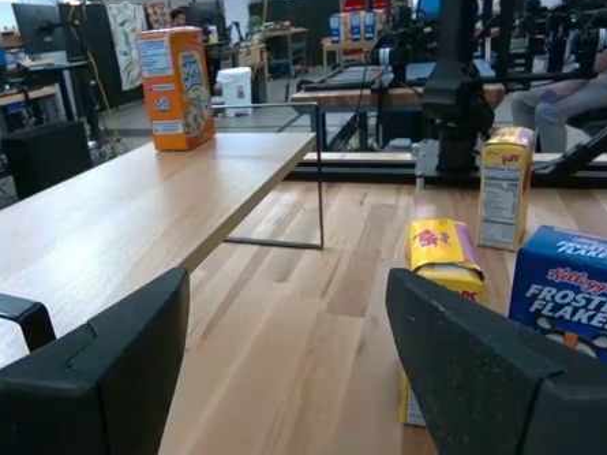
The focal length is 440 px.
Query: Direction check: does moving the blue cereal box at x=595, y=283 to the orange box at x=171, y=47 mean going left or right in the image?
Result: Left.
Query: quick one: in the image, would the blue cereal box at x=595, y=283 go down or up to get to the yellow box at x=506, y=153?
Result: Up.
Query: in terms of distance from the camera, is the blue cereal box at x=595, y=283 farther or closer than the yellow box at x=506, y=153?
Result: Closer.
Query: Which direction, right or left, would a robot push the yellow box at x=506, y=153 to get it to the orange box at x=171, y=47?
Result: Left.
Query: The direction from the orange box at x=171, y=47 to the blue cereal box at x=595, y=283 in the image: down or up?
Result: Down.
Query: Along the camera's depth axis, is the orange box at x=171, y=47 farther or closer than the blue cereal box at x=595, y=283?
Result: Farther.
